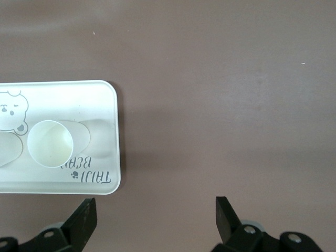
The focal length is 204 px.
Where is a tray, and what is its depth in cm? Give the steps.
Position in the image: (113, 136)
Endpoints: (60, 81), (60, 193)
Size in the image = 193 - 81 = 112 px
Physical size ≈ 22.3 cm
Depth = focal length · physical size / size in the image = 204 · 22.3 / 112 = 40.6 cm
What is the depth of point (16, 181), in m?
0.42
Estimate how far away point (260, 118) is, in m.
0.37
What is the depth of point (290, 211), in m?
0.39
